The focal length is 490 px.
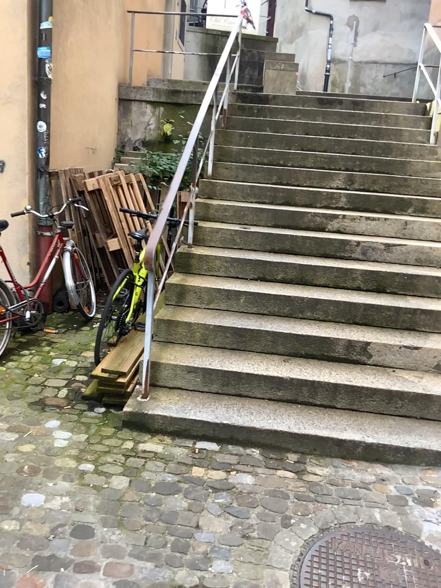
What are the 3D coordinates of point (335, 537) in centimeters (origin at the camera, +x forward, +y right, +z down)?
(206, 49, 105)

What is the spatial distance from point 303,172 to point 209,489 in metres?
3.42

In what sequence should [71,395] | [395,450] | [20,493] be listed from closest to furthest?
[20,493], [395,450], [71,395]

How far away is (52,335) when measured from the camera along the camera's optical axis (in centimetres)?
376

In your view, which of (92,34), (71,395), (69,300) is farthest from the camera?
(92,34)

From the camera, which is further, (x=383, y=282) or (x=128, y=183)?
(x=128, y=183)

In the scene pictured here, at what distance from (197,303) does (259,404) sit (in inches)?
35.8

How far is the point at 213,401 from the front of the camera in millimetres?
2859

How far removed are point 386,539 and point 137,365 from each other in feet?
5.15

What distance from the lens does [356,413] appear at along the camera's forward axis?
9.20ft

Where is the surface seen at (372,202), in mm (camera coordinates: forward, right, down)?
(4430, 1383, -775)

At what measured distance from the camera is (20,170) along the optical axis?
12.9ft

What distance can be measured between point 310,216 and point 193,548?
3019mm

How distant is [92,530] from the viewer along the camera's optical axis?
1.97m

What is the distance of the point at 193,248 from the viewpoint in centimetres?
387

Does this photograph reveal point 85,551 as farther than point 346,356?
No

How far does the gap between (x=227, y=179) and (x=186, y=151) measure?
1.24 metres

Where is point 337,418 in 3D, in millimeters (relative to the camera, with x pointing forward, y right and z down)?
(2754, 666, 736)

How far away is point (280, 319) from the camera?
3354 mm

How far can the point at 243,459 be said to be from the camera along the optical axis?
8.24ft

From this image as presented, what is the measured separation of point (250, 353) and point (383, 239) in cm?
162

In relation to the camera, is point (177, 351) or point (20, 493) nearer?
point (20, 493)

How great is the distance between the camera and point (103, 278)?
15.6ft
